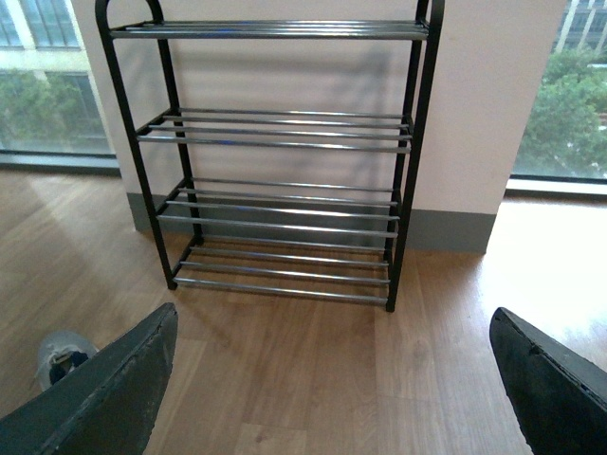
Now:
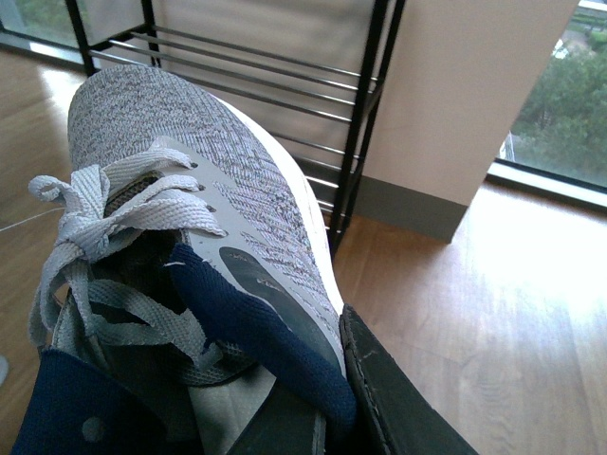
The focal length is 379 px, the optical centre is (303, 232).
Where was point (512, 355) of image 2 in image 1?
hidden
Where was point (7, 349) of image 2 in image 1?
out of view
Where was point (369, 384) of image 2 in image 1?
on the gripper
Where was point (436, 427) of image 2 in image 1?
on the gripper
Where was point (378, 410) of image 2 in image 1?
on the gripper
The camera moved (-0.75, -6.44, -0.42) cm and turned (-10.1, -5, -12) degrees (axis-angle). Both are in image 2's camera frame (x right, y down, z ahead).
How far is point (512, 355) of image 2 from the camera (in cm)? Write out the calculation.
Same point in image 1: hidden, so can't triangulate
Depth ≈ 70.7 cm
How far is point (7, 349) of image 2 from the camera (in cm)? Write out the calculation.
Same point in image 1: out of view, so can't triangulate
Depth ≈ 59.6 cm
